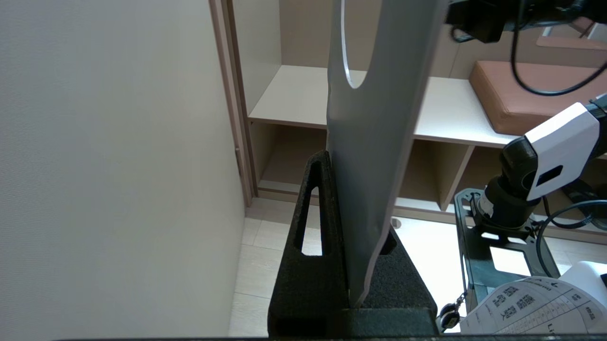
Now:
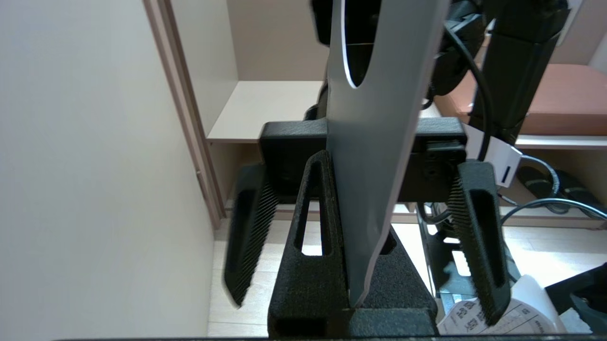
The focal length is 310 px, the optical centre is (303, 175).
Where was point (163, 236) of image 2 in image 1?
[204, 203]
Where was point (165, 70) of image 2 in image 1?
[217, 47]
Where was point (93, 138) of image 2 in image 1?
[157, 100]
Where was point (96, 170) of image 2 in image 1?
[157, 130]
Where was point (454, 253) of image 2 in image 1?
[491, 248]
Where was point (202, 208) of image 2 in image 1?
[237, 184]
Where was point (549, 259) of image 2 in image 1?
hidden
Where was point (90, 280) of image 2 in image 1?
[147, 228]
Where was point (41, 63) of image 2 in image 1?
[123, 24]
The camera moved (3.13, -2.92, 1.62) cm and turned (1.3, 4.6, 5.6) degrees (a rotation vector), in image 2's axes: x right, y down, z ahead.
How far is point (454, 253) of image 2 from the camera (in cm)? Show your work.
In image 1: (491, 248)
Lens distortion: small
Without the rotation = (491, 248) rotated by (-1.3, -4.6, -5.6) degrees = (465, 235)
Disparity in y = 235 - 253 = -18 px
Pixels from centre = 235 - 175 = 60 px
Depth = (focal length · move down - pixels from centre · move ahead) / disparity = (310 · (-2.92) - 60 · 1.62) / (-18) = (-905.2 - 97.2) / (-18) = -1002.4 / (-18) = 55.7 cm
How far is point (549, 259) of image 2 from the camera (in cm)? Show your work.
In image 1: hidden, so can't triangulate
Estimated depth ≈ 109.4 cm
